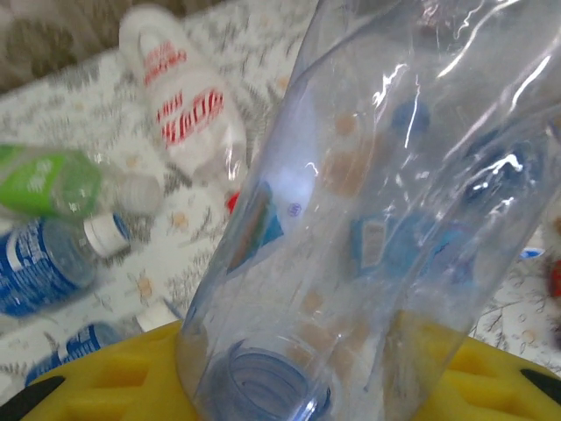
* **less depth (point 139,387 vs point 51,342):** point 139,387
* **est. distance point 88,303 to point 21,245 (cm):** 7
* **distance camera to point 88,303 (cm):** 27
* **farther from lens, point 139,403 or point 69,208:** point 69,208
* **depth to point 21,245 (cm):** 23
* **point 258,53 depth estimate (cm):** 38
